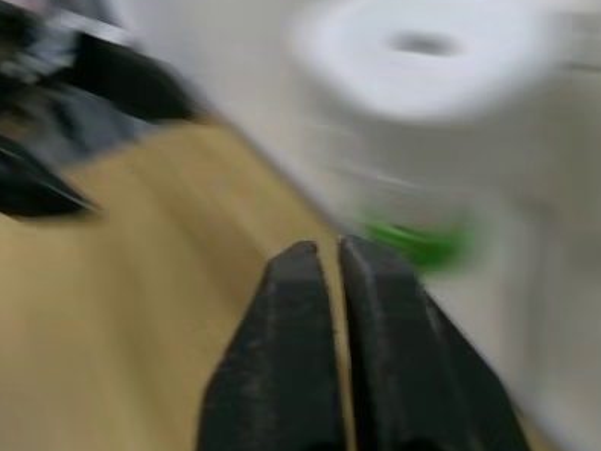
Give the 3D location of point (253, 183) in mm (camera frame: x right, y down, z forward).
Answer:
(-44, -38, 547)

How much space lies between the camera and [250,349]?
0.231ft

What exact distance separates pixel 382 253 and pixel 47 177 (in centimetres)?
12.5

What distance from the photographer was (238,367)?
0.226ft

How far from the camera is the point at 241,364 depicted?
69 mm

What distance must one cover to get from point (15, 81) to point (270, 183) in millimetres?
333

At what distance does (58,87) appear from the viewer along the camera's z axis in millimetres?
235

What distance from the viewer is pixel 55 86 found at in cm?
23.4

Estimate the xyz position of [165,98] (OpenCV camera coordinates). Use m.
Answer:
(-0.055, -0.051, 0.236)

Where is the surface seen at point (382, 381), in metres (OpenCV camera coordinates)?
(0.009, 0.017, 0.065)

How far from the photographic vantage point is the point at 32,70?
0.224 m

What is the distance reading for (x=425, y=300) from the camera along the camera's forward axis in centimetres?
7.6

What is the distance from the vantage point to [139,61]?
23.6 cm

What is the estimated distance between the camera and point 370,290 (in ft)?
0.252
